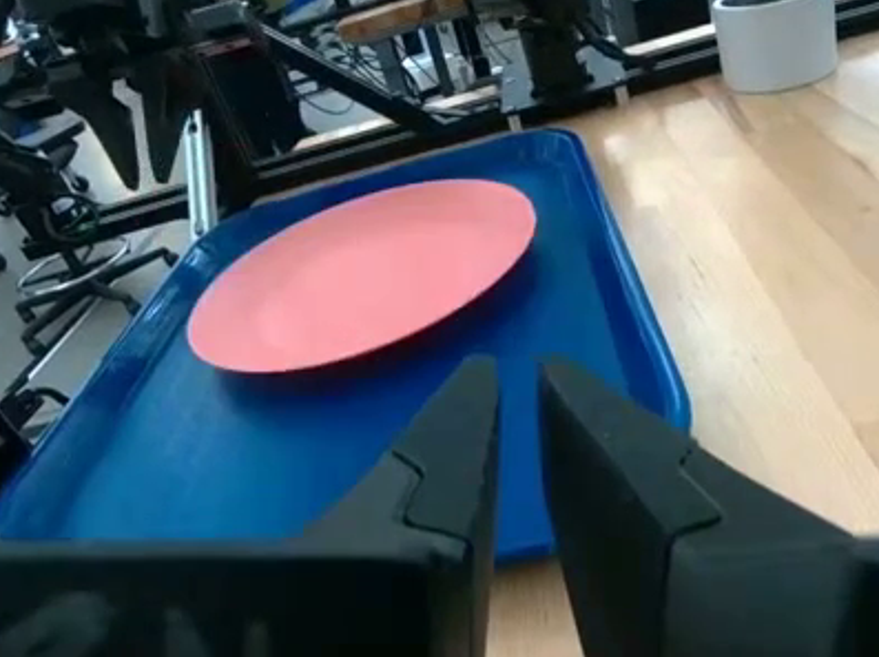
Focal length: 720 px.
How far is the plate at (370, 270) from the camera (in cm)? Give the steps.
Real size ≈ 25.3 cm
Edges: (194, 347), (530, 204)
Size in the image = √((530 - 194)² + (347 - 204)²) = 365 px
Distance = focal length × real size / size in the image = 720 × 25.3 / 365 = 49.9 cm
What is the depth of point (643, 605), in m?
0.068
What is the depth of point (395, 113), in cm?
80.5
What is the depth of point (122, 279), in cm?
333.4
